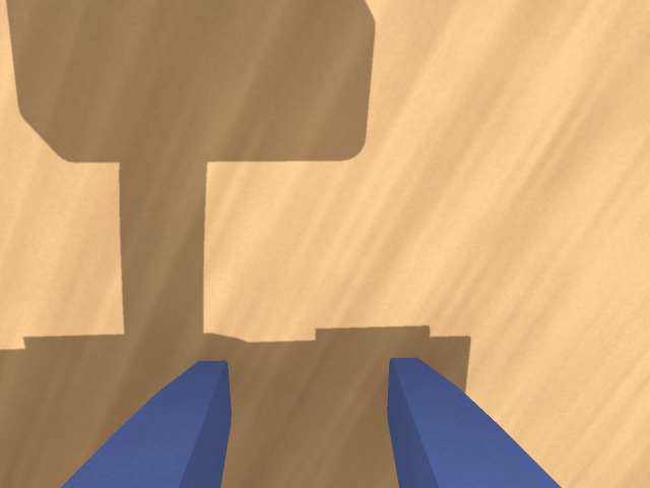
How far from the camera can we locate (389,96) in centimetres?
9.2

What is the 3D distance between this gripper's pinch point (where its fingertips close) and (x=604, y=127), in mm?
75

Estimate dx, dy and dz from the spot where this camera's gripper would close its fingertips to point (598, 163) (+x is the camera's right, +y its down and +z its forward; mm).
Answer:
(55, -45, -9)

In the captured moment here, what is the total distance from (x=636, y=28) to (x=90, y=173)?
99mm

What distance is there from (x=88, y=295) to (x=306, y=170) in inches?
1.91

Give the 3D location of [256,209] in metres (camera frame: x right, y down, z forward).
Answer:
(-0.013, -0.006, 0.098)

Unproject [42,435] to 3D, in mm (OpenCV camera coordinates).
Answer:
(-60, 41, 111)

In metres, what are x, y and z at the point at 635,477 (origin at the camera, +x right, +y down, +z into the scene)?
(0.074, 0.056, 0.126)

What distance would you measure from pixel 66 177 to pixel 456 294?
77 mm

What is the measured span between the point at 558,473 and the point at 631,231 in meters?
0.060

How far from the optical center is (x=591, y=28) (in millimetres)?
91

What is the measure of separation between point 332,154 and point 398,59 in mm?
20

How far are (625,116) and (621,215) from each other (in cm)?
1.9

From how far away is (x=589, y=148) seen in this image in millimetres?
98

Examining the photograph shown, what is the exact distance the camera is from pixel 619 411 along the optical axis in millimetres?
119

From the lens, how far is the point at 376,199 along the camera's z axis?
0.099 m

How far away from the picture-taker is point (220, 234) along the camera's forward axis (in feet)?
0.325

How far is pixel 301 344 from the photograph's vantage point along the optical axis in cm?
10.8

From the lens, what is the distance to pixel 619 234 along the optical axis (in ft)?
0.342

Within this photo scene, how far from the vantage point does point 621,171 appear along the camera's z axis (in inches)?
3.93
